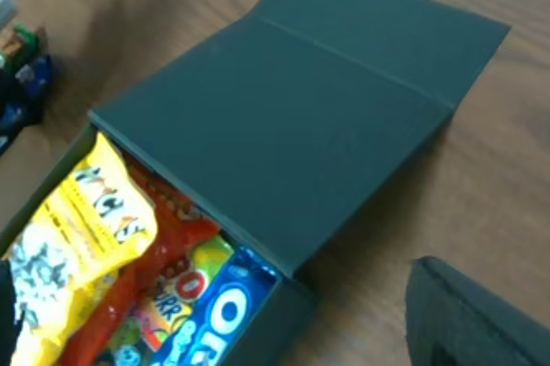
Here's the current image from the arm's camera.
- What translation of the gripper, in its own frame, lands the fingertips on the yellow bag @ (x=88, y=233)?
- Left 7.8 centimeters; down 15.6 centimeters; forward 21.8 centimeters
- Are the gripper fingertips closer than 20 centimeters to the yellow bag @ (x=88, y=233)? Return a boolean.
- False
